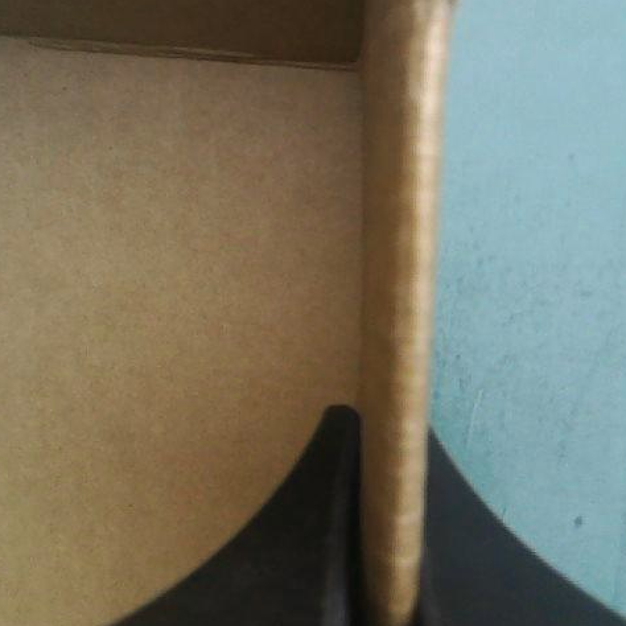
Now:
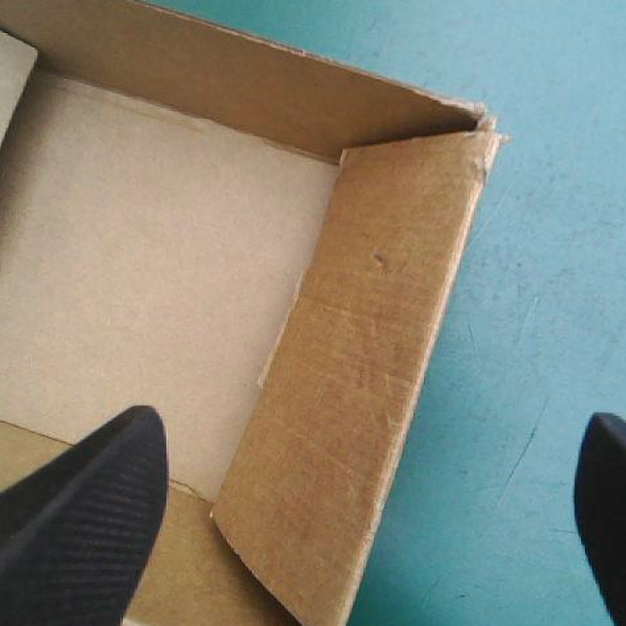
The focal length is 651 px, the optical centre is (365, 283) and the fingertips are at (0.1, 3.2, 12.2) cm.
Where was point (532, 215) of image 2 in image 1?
[465, 302]
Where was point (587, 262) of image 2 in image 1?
[528, 346]
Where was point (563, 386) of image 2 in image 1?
[521, 485]
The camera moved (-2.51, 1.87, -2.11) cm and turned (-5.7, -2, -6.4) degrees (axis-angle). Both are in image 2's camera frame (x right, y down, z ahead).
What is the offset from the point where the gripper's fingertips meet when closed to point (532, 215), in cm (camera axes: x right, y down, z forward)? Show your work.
In image 1: (465, 302)
Lens distortion: small
Without the rotation = (465, 302) rotated by (5.7, 2, 6.4) degrees = (489, 250)
Disparity in x = 489 - 532 = -43 px
Pixels from centre = 489 - 365 = 124 px
Depth = (focal length * move right - pixels from centre * move ahead) / disparity = (651 * (-2.51) - 124 * (-2.11)) / (-43) = (-1634.01 - (-261.64)) / (-43) = -1372.37 / (-43) = 31.9 cm
Right of the camera = (x - centre x) * depth / focal length = (532 - 365) * 31.9 / 651 = 8.2 cm
Down from the camera = (y - centre y) * depth / focal length = (215 - 283) * 31.9 / 651 = -3.3 cm
Offset = (right, down, depth) - fingertips = (8.2, -3.3, 31.9) - (0.1, 3.2, 12.2) = (8.1, -6.5, 19.7) cm
Is that point where the fingertips would close? no
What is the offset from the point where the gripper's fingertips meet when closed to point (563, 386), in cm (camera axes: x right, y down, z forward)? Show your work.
In image 1: (521, 485)
Lens distortion: small
Without the rotation = (521, 485) rotated by (5.7, 2, 6.4) degrees = (521, 434)
Disparity in y = 434 - 386 = 48 px
Pixels from centre = 434 - 283 = 151 px
Depth = (focal length * move down - pixels from centre * move ahead) / disparity = (651 * 1.87 - 151 * (-2.11)) / 48 = (1217.37 - (-318.61)) / 48 = 1535.98 / 48 = 32.0 cm
Right of the camera = (x - centre x) * depth / focal length = (563 - 365) * 32.0 / 651 = 9.7 cm
Down from the camera = (y - centre y) * depth / focal length = (386 - 283) * 32.0 / 651 = 5.1 cm
Offset = (right, down, depth) - fingertips = (9.7, 5.1, 32.0) - (0.1, 3.2, 12.2) = (9.6, 1.9, 19.8) cm
Is that point where the fingertips would close? no
